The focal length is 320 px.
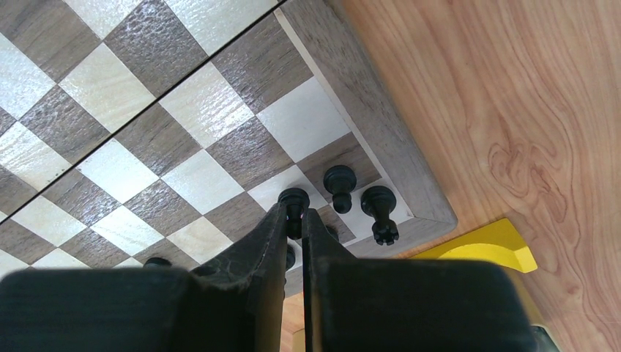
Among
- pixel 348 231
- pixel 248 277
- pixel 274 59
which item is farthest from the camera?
pixel 348 231

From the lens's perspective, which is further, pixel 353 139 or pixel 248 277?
pixel 353 139

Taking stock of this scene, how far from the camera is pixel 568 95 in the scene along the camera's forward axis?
15.4 cm

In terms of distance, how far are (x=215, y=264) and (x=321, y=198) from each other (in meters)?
0.086

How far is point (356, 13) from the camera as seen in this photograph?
0.136 metres

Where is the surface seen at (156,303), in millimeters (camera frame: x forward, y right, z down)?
(33, -16, 14)

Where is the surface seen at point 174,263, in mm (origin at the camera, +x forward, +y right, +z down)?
(193, -82, 55)

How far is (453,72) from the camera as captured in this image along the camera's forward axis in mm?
149

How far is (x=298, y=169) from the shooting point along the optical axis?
0.152m

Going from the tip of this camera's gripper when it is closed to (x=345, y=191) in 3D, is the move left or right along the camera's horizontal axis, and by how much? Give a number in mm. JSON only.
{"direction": "right", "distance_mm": 23}

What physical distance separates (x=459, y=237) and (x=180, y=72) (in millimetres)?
193

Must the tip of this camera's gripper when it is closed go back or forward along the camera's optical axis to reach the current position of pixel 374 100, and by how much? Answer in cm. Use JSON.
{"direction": "back", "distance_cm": 1.8}

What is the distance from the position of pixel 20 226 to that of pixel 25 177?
0.040 meters

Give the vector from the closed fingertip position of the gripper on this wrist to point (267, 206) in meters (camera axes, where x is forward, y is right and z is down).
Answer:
(0.016, -0.015, -0.001)

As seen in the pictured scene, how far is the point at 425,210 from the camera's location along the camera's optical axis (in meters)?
0.165

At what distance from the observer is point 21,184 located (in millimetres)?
161

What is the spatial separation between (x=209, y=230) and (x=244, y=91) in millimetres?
85

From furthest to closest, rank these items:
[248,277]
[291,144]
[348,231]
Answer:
[348,231] → [291,144] → [248,277]

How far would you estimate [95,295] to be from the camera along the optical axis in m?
0.033

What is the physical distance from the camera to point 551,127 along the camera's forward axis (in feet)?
0.535

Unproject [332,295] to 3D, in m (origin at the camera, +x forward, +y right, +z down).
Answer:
(0.037, 0.003, 0.014)

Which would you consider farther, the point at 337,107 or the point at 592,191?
the point at 592,191

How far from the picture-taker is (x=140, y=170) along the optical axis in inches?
6.06

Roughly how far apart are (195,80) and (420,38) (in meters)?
0.100

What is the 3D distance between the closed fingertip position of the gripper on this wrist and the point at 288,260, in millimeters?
42

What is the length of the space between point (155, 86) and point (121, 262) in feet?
0.403

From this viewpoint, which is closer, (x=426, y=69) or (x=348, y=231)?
(x=426, y=69)
